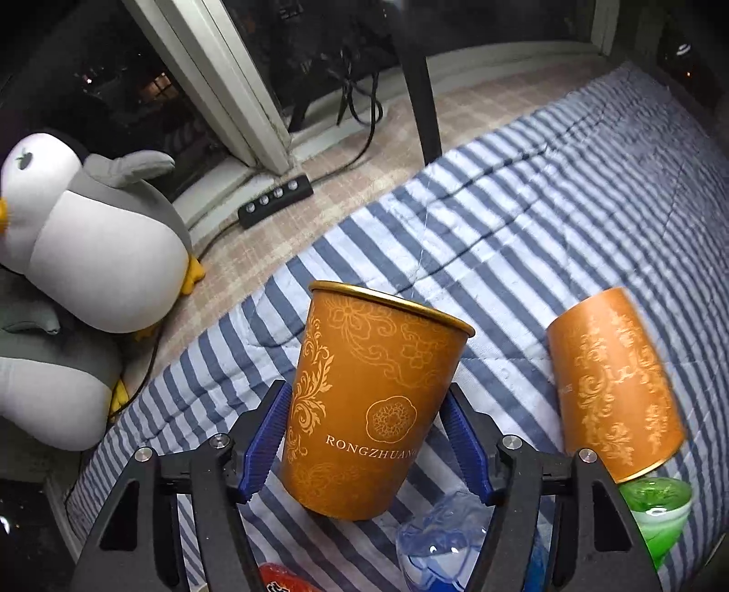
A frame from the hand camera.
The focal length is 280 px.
Pixel (387, 88) closer than pixel (338, 276)?
Answer:
No
Pixel (298, 424) — depth? A rough figure will do.
Answer:
9 cm
What's the z-distance of pixel (470, 228) from the camera? A rough figure will do.
Answer:
16 cm
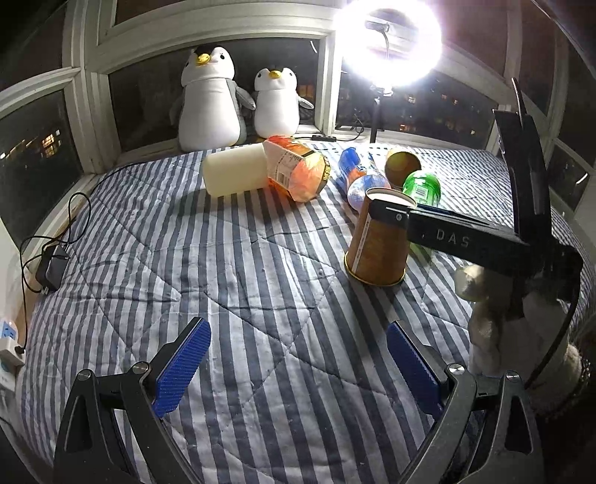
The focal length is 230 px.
Pixel (349, 321) closer than pixel (309, 230)?
Answer:
Yes
Pixel (428, 422) — depth? A rough figure will do.
Answer:
13 cm
What's the z-distance of pixel (465, 181) from the camera? A rough figure will do.
Answer:
46 cm
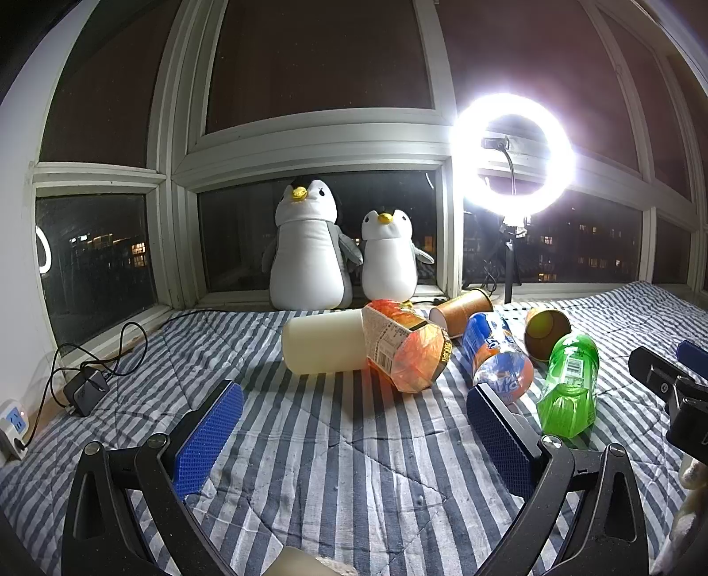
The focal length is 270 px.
Pixel (453, 309) closer than pixel (239, 496)?
Answer:
No
Pixel (169, 132) — depth? A rough figure will do.
Answer:
49 cm
What's the z-distance of pixel (293, 130) from the camera? A rough figure will do.
Answer:
52 cm
